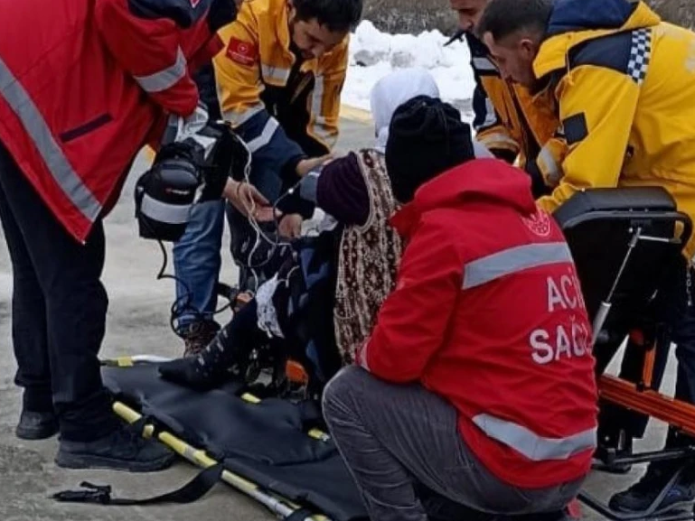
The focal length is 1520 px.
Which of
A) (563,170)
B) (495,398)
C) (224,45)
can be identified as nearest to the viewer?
(495,398)

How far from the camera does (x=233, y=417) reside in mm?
4507

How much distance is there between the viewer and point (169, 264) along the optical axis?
259 inches

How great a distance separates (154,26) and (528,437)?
146 cm

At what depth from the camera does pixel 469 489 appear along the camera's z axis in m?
3.45

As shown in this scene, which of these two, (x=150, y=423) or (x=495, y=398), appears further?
(x=150, y=423)

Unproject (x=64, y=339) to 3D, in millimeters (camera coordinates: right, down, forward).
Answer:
(-783, 218, 4249)

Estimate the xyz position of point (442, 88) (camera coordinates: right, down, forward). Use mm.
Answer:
(860, -1565, 13781)

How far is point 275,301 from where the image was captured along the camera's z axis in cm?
437

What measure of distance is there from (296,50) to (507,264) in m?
1.86

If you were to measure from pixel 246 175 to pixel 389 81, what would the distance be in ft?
2.78

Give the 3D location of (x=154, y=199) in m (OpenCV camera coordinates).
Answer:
(-0.52, -0.17, 4.16)

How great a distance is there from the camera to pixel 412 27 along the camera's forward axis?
1645 centimetres

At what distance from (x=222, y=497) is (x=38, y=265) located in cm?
82

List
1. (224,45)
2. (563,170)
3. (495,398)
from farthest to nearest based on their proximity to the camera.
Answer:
(224,45) → (563,170) → (495,398)

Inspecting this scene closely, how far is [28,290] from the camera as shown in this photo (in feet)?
14.7

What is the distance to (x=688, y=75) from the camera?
397 cm

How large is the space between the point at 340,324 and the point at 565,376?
0.81m

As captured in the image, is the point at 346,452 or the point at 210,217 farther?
the point at 210,217

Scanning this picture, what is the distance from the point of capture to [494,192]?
335 cm

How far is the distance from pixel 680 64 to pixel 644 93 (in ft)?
0.44

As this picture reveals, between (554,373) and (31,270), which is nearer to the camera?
(554,373)

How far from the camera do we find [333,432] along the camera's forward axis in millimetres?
3561
